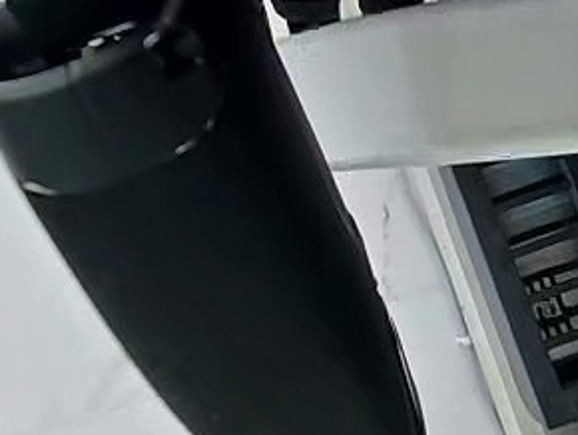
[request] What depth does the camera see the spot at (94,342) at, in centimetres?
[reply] Around 52.3 centimetres.
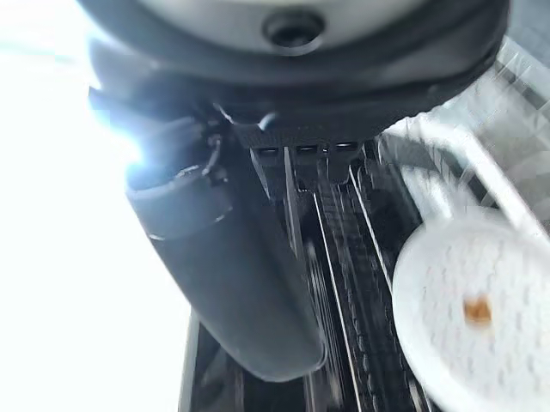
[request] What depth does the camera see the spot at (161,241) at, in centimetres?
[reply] Around 6.1 centimetres.
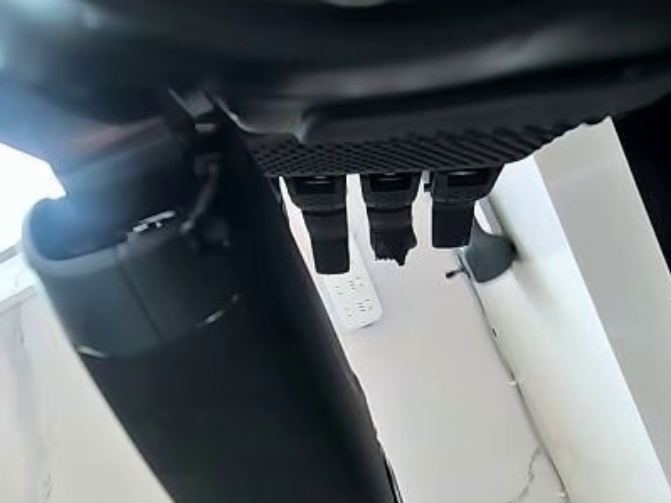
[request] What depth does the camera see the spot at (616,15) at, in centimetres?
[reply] Around 4.8 centimetres.
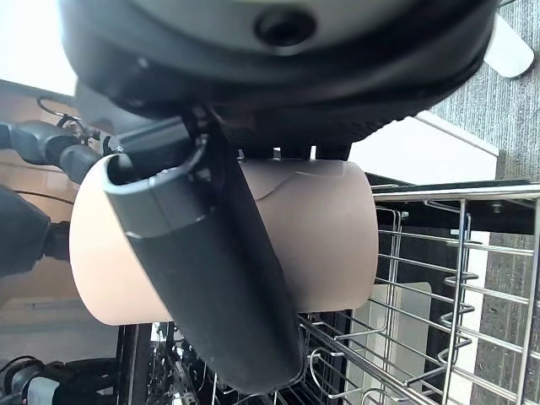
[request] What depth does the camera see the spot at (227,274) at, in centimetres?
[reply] Around 6.6 centimetres.
